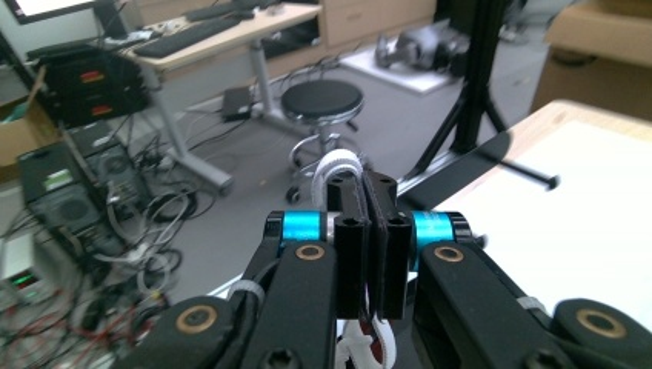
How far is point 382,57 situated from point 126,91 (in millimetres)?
1828

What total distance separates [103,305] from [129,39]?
3.203 feet

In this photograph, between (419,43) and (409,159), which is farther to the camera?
(419,43)

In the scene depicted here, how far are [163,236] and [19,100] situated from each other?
1314 millimetres

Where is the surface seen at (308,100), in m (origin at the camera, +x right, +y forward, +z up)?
(-0.067, 1.254, 0.315)

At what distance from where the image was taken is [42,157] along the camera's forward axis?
4.054 feet

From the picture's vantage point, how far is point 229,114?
82.97 inches

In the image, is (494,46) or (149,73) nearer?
(494,46)

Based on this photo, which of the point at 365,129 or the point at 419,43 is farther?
the point at 419,43

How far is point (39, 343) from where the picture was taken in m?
1.037

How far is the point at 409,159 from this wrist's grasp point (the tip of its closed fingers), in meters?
1.614

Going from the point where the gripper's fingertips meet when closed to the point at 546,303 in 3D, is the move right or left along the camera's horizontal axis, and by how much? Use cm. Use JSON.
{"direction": "right", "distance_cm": 20.5}

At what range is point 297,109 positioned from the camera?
3.947ft

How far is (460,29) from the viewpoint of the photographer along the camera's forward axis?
3.193 meters

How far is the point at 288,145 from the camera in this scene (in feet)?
6.090

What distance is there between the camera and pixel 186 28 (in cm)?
132.0

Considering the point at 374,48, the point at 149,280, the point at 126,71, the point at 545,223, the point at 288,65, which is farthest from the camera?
the point at 374,48

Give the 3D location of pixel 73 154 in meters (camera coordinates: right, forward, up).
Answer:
(-0.962, 1.257, 0.115)

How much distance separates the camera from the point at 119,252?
4.143ft

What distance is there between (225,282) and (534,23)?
144.11 inches

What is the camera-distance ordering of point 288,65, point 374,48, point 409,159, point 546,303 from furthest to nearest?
point 374,48 → point 288,65 → point 409,159 → point 546,303

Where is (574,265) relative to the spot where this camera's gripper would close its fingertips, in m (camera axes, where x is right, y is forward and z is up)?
(0.255, 0.239, -0.078)

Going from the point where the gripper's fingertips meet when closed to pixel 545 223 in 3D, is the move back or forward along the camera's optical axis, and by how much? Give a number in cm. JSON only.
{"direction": "forward", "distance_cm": 28.7}

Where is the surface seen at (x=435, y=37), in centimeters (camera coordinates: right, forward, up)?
(75.3, 228.3, 101.1)

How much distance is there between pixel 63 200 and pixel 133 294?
38.5 centimetres

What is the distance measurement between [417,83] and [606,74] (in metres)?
1.054

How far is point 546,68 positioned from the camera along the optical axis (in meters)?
1.617
